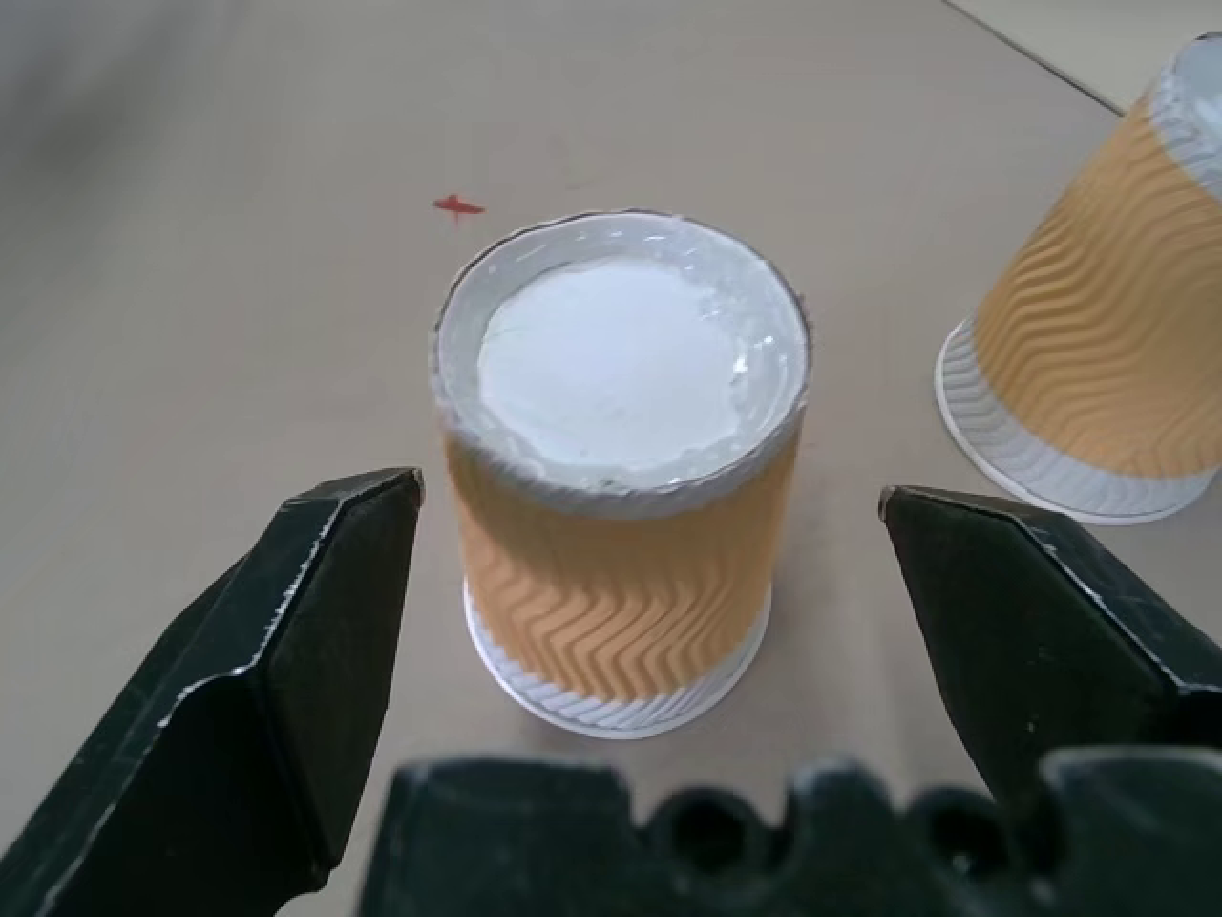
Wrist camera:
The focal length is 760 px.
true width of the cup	6 cm
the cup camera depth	10 cm
